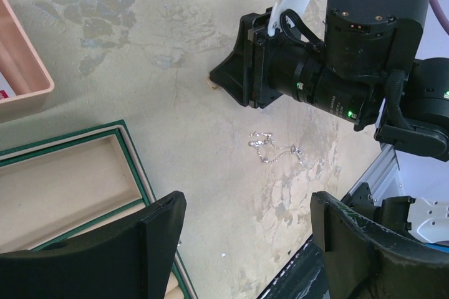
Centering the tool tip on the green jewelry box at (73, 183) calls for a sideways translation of 15 centimeters left.
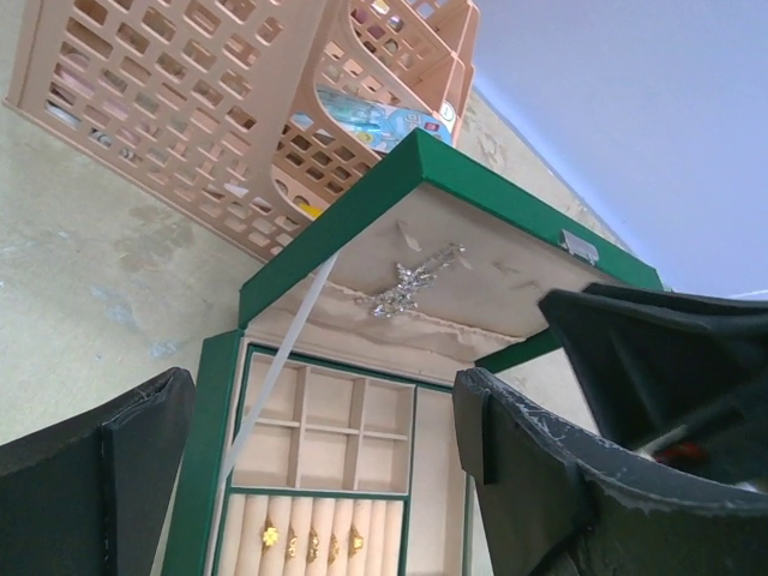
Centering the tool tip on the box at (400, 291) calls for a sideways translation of 4 centimeters right.
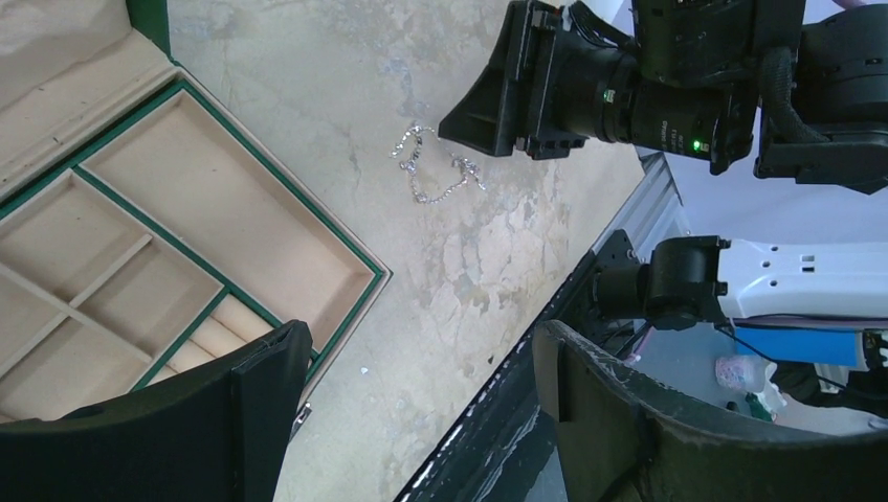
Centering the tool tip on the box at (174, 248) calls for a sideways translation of 13 centimeters left.
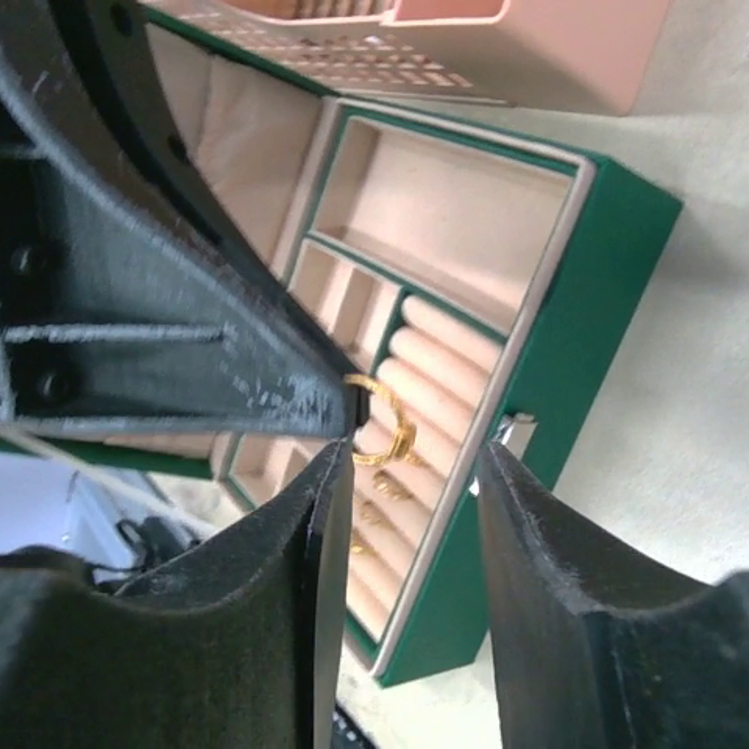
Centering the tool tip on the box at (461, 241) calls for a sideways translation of 2 centimeters right.
